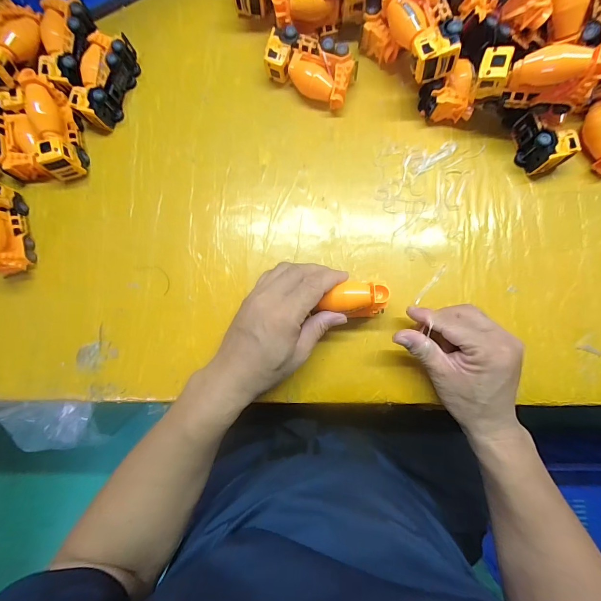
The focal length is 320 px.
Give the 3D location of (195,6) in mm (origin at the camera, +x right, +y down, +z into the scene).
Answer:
(-136, -382, 421)

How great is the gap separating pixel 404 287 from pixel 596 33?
0.298 meters

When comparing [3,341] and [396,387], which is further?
[3,341]

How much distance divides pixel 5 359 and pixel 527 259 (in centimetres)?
60.3

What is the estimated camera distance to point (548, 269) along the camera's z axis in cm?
34.7

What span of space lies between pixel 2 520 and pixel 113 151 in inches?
55.63

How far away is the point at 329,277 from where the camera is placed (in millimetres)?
305

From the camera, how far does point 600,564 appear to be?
0.269 meters

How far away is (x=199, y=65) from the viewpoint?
410 mm

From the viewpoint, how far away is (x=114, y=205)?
395mm

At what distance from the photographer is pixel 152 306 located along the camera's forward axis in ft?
1.232

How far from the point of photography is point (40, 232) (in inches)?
15.59

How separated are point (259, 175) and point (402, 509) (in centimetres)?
37.9

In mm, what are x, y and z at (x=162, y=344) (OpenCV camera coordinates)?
(-157, 50, 369)

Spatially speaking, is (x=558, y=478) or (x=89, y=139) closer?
(x=89, y=139)

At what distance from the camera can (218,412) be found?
0.941ft

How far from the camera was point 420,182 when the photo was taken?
36.9cm

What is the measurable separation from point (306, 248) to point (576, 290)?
0.292 metres

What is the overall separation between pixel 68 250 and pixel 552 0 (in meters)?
0.575

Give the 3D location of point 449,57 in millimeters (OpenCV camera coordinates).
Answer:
(147, -239, 319)

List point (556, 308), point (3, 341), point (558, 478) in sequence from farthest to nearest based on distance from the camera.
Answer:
point (558, 478) > point (3, 341) > point (556, 308)

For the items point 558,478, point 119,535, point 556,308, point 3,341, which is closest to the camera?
point 119,535
